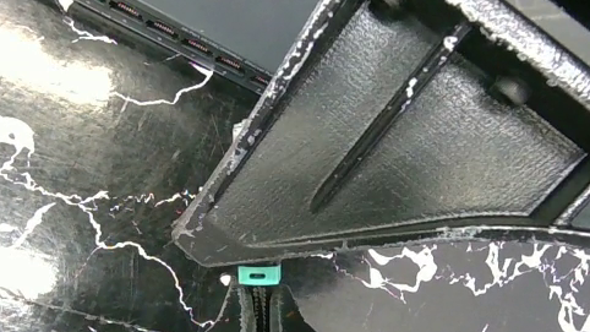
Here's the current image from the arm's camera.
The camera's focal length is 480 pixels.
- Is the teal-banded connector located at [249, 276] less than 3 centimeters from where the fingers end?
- Yes
